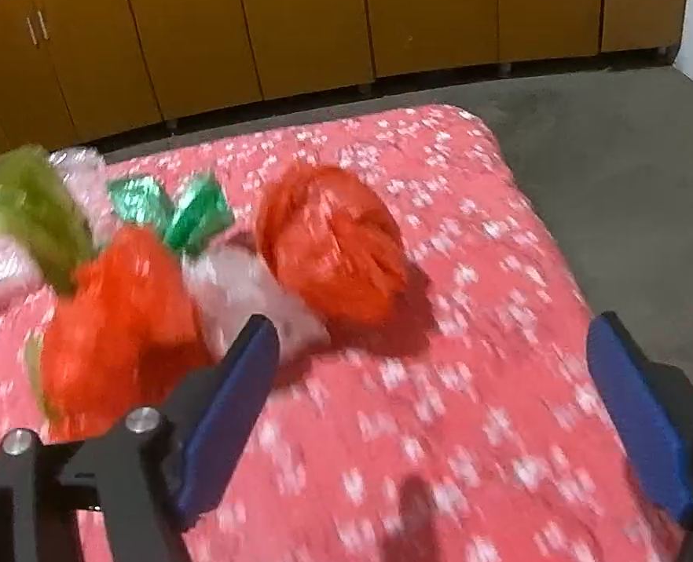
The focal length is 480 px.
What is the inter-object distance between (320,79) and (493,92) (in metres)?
0.573

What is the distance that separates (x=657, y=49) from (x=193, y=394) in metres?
1.993

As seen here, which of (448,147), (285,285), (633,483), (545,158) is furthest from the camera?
(545,158)

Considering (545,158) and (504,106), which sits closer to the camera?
(545,158)

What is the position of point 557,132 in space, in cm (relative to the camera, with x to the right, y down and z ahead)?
(58.4, -40.8, 120.3)

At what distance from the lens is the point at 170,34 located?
1.323 meters

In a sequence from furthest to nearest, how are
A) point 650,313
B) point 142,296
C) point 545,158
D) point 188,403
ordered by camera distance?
1. point 545,158
2. point 650,313
3. point 142,296
4. point 188,403

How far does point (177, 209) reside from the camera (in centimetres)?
26.1

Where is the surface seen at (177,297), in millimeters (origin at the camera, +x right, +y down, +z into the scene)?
(-68, 8, 185)

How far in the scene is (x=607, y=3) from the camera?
1.224 metres

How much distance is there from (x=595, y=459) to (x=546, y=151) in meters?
1.154

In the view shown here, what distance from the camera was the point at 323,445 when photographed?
7.53 inches

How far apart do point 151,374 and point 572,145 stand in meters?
1.233

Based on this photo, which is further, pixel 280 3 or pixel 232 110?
pixel 232 110

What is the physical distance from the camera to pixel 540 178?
1083 mm

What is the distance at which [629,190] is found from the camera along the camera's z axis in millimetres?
987

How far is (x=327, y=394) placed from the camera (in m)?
0.208

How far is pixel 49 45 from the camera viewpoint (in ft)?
4.256

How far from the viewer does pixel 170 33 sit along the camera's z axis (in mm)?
1322

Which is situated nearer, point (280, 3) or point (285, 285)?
point (285, 285)

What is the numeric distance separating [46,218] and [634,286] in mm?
922

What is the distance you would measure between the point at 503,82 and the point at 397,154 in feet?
4.460

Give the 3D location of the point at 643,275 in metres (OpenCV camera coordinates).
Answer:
(0.577, 0.008, 0.819)
